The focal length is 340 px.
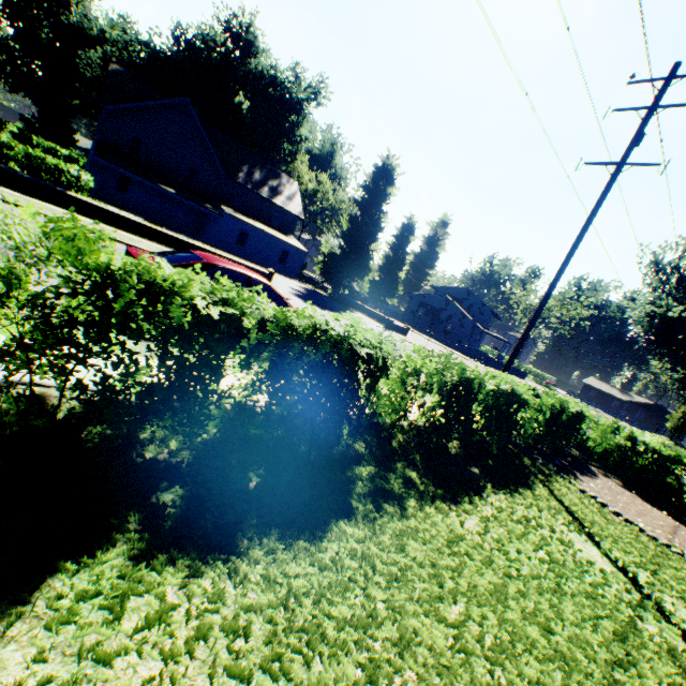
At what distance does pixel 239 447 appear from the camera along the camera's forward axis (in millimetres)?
4129

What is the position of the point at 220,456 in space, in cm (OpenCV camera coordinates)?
(-136, 125, 380)

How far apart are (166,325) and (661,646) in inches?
276

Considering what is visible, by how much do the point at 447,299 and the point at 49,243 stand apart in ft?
175

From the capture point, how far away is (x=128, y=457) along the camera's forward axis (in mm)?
3229

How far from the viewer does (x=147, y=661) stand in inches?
76.1

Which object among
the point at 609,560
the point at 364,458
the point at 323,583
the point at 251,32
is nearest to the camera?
the point at 323,583

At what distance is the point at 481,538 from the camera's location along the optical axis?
15.2 feet

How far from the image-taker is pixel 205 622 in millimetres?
2160

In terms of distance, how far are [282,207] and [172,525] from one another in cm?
4178

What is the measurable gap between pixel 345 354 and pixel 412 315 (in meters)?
52.0

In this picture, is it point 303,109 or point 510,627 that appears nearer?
point 510,627

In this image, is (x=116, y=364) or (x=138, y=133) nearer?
(x=116, y=364)

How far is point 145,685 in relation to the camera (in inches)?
72.2

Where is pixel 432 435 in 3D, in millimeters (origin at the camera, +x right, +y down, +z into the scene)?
(1792, 1856, 6867)

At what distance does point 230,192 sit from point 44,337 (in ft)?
127

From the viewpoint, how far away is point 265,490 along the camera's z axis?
3.63 m

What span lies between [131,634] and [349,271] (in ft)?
120

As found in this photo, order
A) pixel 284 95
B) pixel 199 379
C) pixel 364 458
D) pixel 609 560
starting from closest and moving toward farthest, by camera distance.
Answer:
pixel 199 379
pixel 364 458
pixel 609 560
pixel 284 95

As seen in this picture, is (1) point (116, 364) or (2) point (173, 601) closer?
(2) point (173, 601)

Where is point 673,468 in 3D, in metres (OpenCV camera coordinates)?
(11.24, 4.28, 11.66)

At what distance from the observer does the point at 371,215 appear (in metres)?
33.5

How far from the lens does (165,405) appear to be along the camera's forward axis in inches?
139
